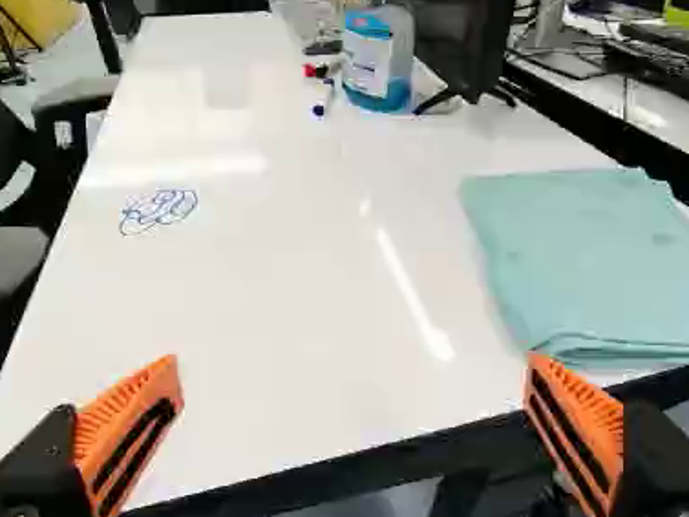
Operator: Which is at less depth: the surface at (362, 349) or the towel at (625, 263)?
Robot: the surface at (362, 349)
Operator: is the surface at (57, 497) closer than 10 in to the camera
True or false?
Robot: true
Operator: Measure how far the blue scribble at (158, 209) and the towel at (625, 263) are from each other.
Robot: 16.5 in
